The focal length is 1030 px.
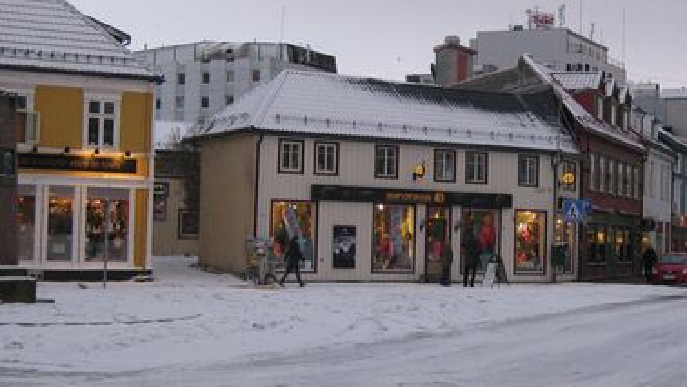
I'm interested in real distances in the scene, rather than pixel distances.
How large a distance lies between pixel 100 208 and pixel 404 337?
60.1 ft

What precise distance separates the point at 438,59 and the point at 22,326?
42679 mm

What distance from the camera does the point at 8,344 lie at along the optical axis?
15514mm

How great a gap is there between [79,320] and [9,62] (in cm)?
1690

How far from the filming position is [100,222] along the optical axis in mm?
34497

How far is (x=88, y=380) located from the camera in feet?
41.7

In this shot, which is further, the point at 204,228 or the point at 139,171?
the point at 204,228

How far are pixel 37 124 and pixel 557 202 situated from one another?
2297 centimetres

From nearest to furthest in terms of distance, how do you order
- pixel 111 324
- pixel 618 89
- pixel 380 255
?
1. pixel 111 324
2. pixel 380 255
3. pixel 618 89

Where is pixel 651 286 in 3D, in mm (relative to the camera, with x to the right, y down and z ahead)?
(12357, 3704, 40524)

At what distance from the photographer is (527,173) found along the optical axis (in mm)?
43513

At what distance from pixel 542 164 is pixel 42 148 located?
812 inches

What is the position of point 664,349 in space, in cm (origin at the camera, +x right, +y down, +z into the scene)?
(535, 260, 1679)

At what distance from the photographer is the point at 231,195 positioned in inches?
1601

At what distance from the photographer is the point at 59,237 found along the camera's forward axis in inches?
1333

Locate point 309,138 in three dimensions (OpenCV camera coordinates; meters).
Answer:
(-1.23, -2.03, 39.14)

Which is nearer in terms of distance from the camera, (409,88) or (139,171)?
(139,171)

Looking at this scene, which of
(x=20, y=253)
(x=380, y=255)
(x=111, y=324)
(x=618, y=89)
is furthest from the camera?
(x=618, y=89)

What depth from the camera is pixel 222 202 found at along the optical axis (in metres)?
41.8

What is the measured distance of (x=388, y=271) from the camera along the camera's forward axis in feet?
131

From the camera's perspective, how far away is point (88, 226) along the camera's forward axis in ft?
113

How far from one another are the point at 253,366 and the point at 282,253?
25174 mm

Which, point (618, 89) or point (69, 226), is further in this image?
point (618, 89)
